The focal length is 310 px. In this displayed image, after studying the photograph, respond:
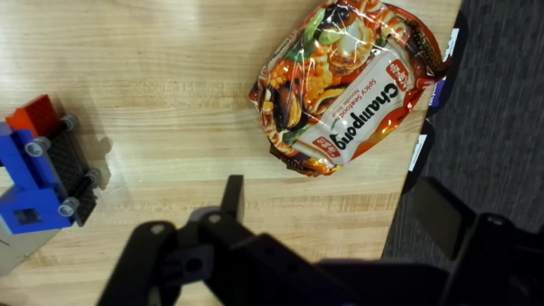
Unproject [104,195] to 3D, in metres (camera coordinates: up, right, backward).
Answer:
(-0.042, -0.168, -0.313)

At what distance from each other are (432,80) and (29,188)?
1.124ft

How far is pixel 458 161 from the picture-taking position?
171.8 centimetres

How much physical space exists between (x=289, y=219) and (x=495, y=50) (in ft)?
5.145

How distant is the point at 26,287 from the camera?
0.349m

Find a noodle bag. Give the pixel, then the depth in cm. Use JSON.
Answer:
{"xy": [344, 85], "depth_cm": 25.7}

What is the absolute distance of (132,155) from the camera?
11.75 inches

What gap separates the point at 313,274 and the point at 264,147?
24.2cm

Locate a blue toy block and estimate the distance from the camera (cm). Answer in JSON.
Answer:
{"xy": [34, 183], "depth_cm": 24.0}

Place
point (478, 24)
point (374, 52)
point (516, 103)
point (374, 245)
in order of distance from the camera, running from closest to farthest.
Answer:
1. point (374, 52)
2. point (374, 245)
3. point (478, 24)
4. point (516, 103)

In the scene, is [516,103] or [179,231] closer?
[179,231]

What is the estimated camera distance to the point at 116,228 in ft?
1.094

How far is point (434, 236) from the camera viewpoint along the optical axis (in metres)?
0.142

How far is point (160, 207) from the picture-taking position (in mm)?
331

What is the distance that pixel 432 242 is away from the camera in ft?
6.575

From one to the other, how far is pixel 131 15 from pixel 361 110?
20.3 cm

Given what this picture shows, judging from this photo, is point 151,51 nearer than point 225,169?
Yes

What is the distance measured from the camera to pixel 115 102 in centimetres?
27.3

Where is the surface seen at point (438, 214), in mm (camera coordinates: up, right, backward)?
(-27, 74, -138)
